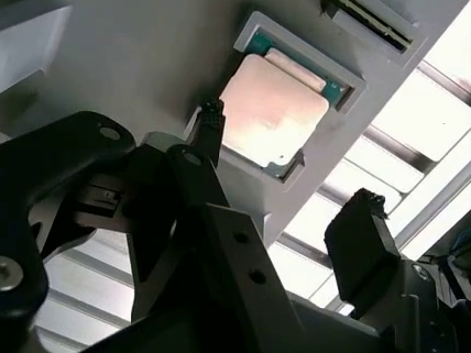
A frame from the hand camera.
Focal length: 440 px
the cpu at x=271, y=108 real width = 43 mm
the cpu at x=271, y=108 camera range = 191 mm
